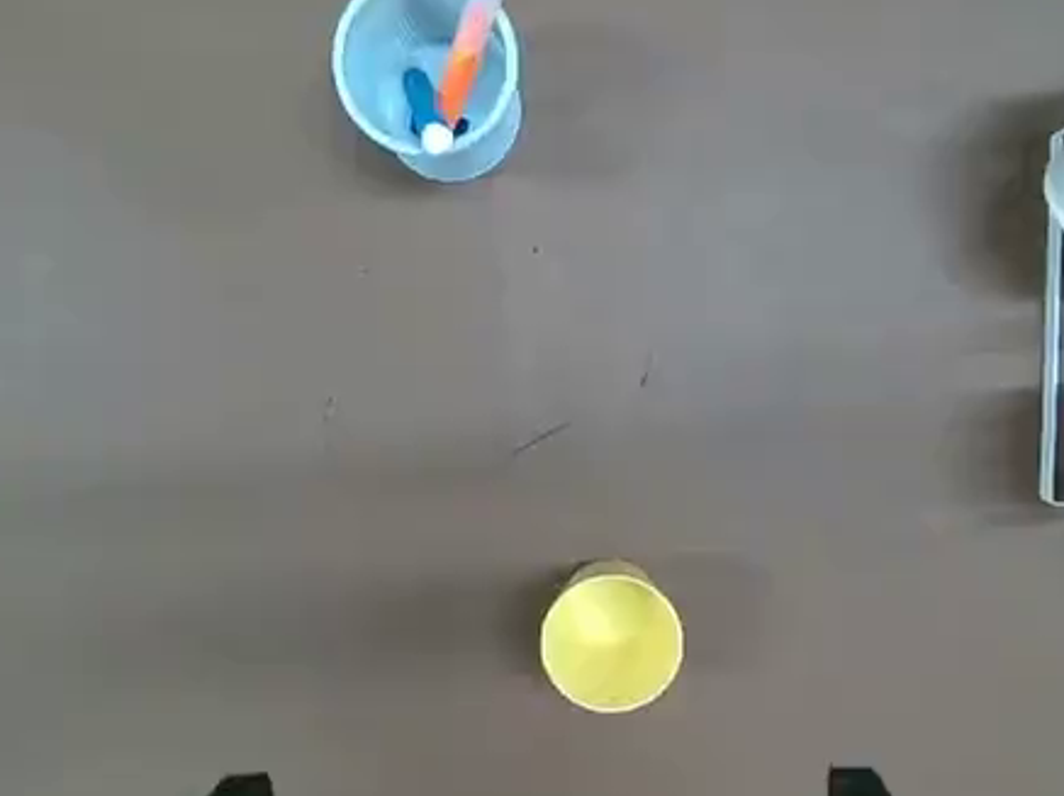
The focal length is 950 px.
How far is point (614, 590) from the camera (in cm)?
53.4
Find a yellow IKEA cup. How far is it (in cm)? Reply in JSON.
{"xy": [609, 636], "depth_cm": 53.4}
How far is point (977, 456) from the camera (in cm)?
57.7
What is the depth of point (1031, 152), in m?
0.56
